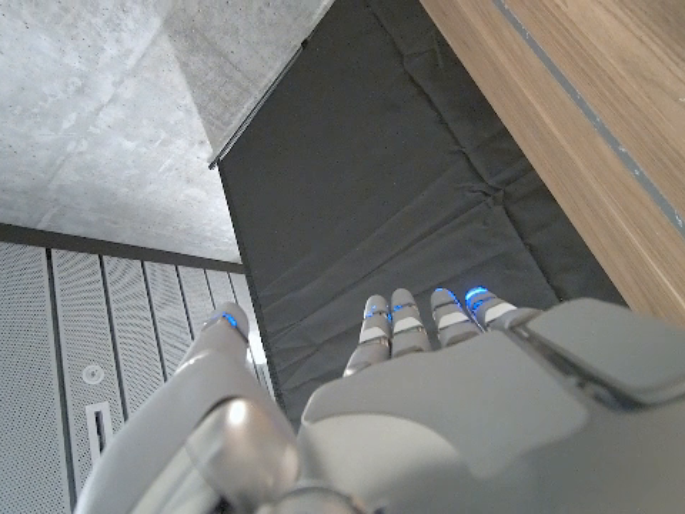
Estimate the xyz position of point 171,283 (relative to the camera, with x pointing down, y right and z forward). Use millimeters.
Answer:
(136, -945, 1686)

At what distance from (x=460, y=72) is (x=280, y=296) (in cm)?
73.3

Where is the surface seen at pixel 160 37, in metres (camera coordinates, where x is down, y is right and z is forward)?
(-0.575, -0.524, 0.904)

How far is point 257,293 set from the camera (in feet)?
3.514

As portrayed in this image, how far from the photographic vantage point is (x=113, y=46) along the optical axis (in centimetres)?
86.9

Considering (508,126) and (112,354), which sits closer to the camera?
(508,126)

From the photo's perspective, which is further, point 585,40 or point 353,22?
point 353,22

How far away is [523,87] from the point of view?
457 millimetres

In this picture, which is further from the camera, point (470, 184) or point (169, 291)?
point (169, 291)

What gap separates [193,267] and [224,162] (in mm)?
825

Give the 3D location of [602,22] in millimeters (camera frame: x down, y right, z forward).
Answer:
(-161, 195, 259)

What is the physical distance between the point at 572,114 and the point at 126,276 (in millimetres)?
1742

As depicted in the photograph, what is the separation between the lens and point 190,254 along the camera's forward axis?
1.859m

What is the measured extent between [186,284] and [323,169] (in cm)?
121.0

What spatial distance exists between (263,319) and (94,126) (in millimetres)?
810

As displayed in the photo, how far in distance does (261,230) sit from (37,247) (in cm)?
96.1

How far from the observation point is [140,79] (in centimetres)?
96.5

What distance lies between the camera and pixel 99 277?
1.370 m

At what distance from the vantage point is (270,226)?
3.534ft

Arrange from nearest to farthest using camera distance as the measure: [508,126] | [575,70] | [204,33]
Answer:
[575,70] → [508,126] → [204,33]

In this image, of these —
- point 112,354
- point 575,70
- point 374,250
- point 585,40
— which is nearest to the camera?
point 585,40

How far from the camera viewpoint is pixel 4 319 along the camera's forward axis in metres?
1.027

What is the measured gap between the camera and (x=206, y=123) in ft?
3.899
